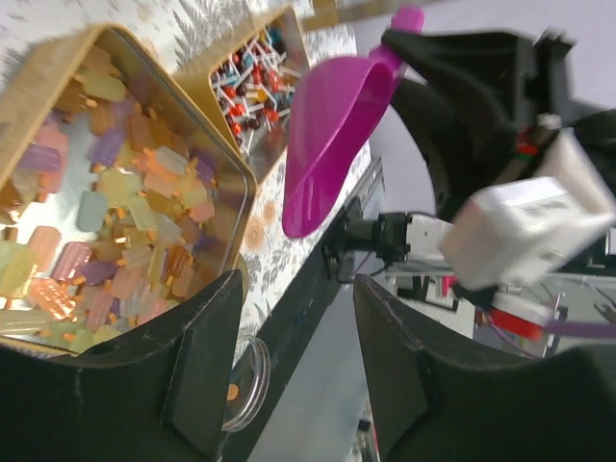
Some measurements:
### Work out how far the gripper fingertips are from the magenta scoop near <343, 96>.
About 8.0 centimeters.

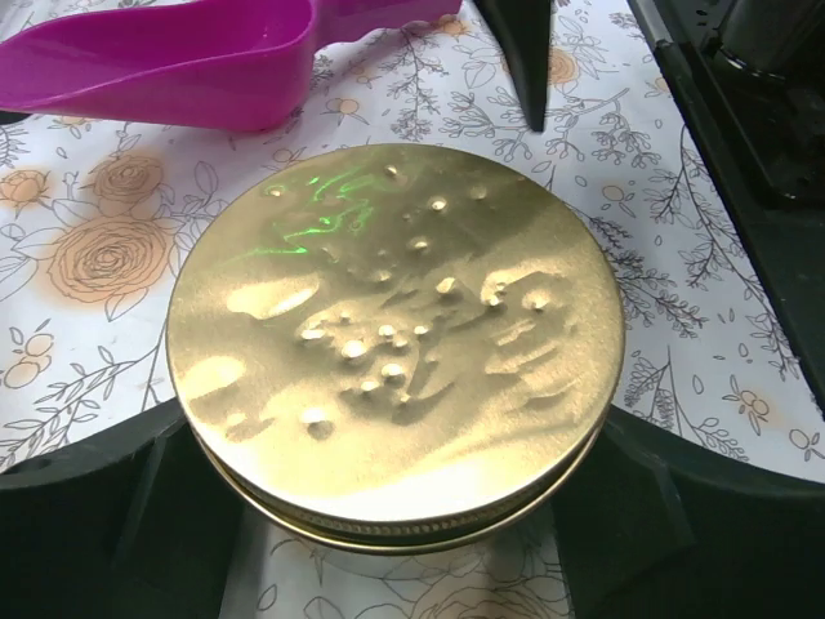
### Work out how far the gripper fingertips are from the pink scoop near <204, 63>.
About 11.9 centimeters.

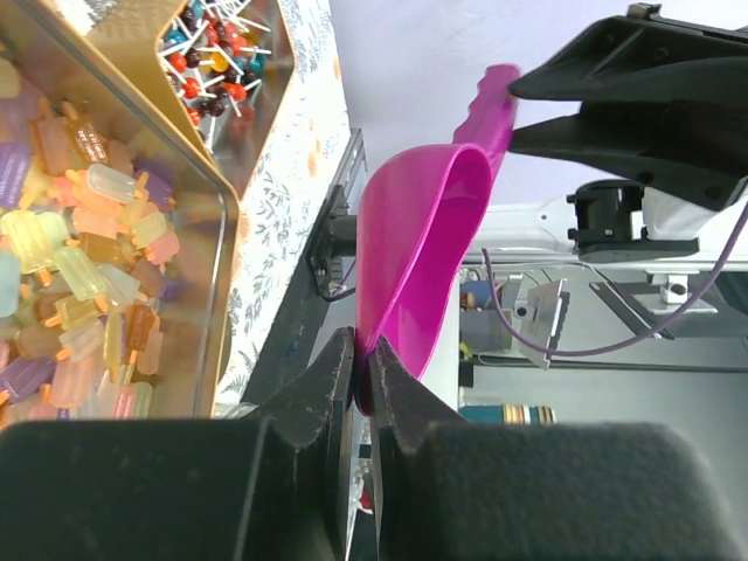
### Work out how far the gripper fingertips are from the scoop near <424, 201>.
About 4.9 centimeters.

